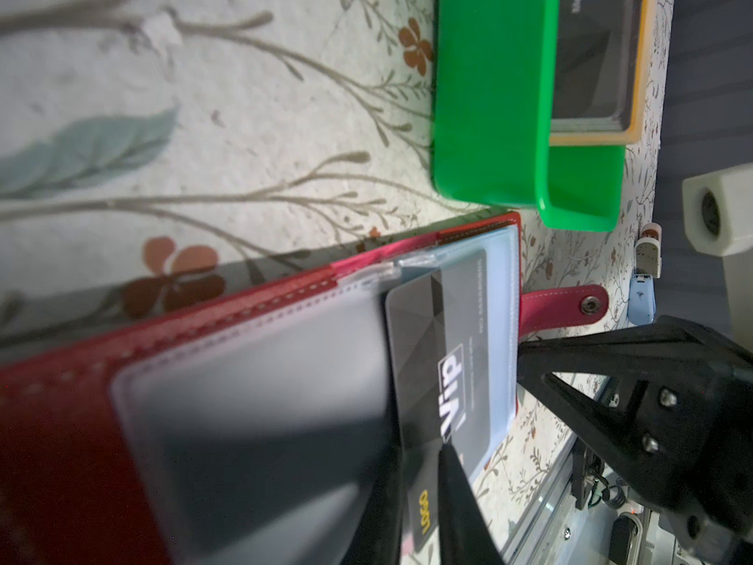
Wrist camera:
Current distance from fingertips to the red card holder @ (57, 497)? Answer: around 7.4 centimeters
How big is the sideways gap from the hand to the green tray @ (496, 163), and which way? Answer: 2.2 centimeters to the right
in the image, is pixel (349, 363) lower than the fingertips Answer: no
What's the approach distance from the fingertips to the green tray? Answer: around 2.7 centimeters
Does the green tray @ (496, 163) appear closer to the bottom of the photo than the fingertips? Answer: no
